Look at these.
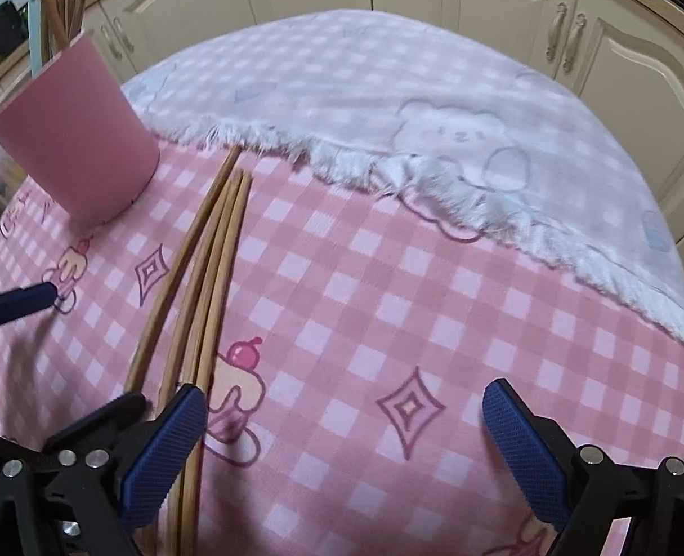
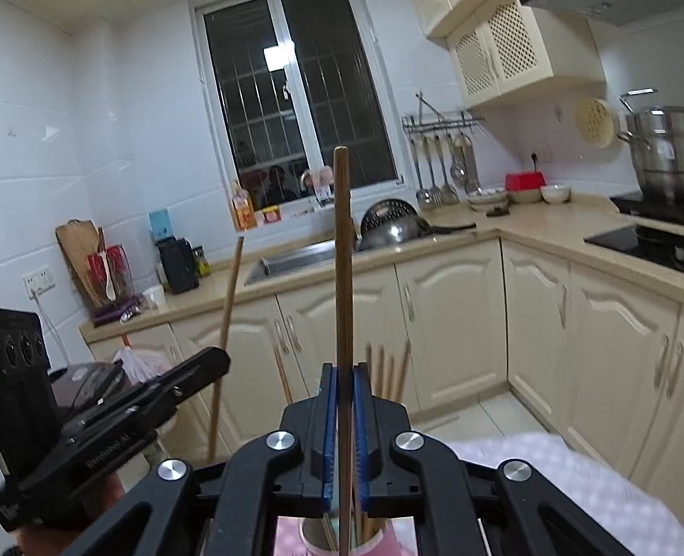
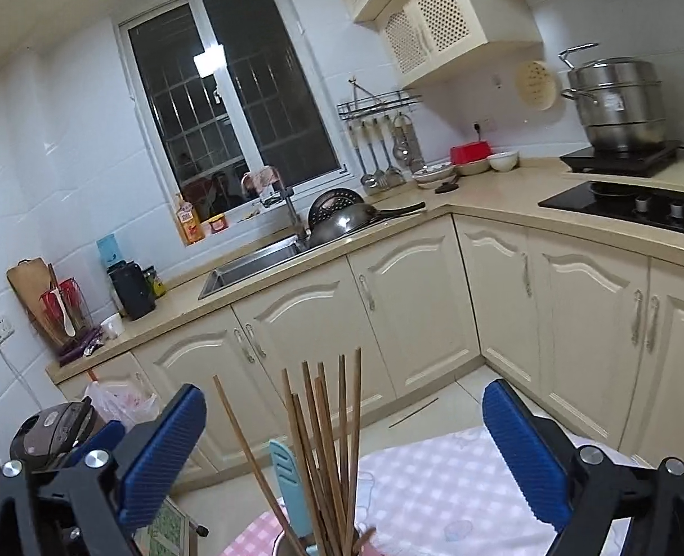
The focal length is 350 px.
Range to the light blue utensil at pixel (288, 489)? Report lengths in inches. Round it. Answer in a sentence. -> The camera's distance to the light blue utensil at pixel (288, 489) comes out to 10 in.
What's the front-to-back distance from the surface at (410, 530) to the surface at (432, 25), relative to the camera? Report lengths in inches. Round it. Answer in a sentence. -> The depth offset of the surface at (432, 25) relative to the surface at (410, 530) is 33 in.
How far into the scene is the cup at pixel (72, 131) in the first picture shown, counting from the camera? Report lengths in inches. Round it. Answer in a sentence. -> The camera is separated from the cup at pixel (72, 131) in the first picture shown by 5 in.
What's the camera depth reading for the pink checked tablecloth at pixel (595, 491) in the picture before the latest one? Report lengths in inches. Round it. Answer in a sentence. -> Measured from the camera, the pink checked tablecloth at pixel (595, 491) in the picture before the latest one is 10 in away.
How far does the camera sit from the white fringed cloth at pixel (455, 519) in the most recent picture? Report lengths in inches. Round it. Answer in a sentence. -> The distance from the camera to the white fringed cloth at pixel (455, 519) in the most recent picture is 11 in.
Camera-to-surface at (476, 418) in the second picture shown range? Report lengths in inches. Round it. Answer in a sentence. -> From the look of it, the surface at (476, 418) in the second picture shown is 53 in from the camera.
